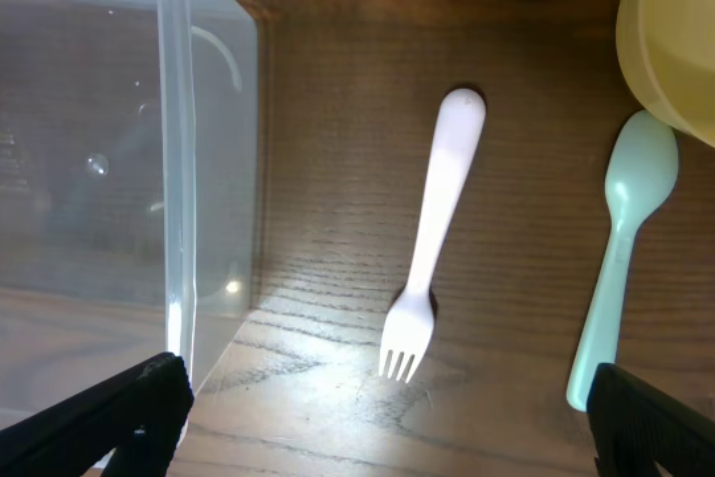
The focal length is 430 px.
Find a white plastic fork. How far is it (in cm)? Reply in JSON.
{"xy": [408, 326], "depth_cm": 22.6}
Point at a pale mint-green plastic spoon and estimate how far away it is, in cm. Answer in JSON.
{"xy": [641, 178], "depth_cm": 20.2}
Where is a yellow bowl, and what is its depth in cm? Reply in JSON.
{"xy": [714, 53], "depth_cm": 19.6}
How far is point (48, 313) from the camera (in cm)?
24.8
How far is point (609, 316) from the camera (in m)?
0.221
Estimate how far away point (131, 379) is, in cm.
7.7
